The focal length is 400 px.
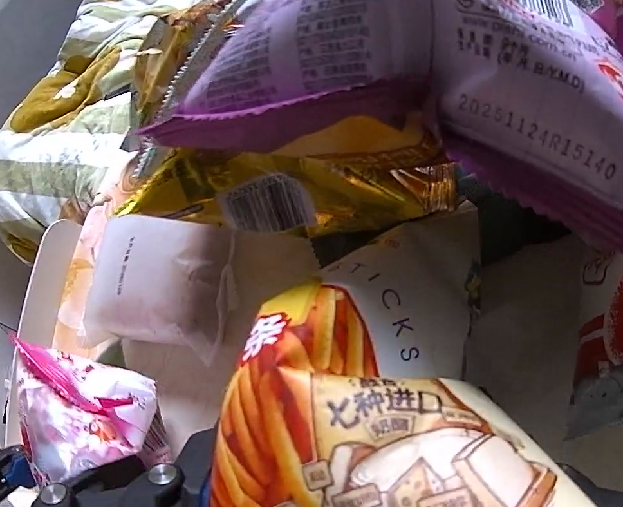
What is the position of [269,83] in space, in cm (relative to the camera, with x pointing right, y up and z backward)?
(-0.9, 3.5, -7.6)

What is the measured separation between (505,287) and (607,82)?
0.305ft

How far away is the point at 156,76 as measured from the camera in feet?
0.580

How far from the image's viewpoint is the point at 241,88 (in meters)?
0.080

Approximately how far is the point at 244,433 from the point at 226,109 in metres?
0.067

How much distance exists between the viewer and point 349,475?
0.188 feet

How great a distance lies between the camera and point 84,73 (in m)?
0.751

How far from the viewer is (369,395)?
65mm

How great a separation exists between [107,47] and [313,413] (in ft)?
3.242

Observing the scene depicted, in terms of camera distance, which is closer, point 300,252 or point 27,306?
point 300,252

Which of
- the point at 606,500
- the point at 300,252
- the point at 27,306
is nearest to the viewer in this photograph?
the point at 606,500

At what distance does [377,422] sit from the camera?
0.202 feet

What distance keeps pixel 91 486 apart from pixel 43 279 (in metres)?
0.143

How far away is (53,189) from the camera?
65.2 centimetres

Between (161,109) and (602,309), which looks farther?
(161,109)

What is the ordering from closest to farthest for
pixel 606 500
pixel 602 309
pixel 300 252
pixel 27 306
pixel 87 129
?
pixel 606 500, pixel 602 309, pixel 300 252, pixel 27 306, pixel 87 129

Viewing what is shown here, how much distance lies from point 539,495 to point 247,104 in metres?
0.094

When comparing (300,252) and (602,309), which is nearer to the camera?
(602,309)

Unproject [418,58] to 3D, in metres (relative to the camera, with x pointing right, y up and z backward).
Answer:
(0.017, 0.033, -0.059)

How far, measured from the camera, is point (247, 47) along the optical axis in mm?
77

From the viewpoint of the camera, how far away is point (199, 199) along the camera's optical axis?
0.128 meters

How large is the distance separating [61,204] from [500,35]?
791mm

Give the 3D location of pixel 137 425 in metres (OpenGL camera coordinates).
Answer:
(-0.082, -0.075, -0.157)
